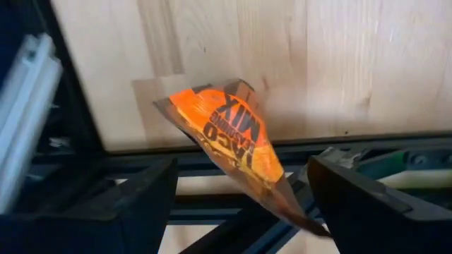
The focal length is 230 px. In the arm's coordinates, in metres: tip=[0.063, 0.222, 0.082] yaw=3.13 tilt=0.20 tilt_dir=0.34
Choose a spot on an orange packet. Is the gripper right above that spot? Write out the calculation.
Orange packet: pixel (236, 144)
Spot straight below the gripper: (250, 154)
Error right in the picture ≈ -0.007 m
Error up in the picture ≈ 0.005 m
Picture right, in the arm's axes = (cos(yaw), sin(yaw)) = (cos(3.13), sin(3.13)) = (-1.000, 0.012)
Picture up, in the arm's axes = (-sin(yaw), cos(yaw)) = (-0.012, -1.000)
Move = error right × picture right + error up × picture up = -0.007 × (-1.000, 0.012) + 0.005 × (-0.012, -1.000) = (0.007, -0.005) m
New position = tip + move = (0.063, 0.222) + (0.007, -0.005) = (0.070, 0.217) m
Distance to move = √(0.007² + (-0.005)²) = 0.009 m
Lined up (within 0.02 m)? 0.009 < 0.02, so yes
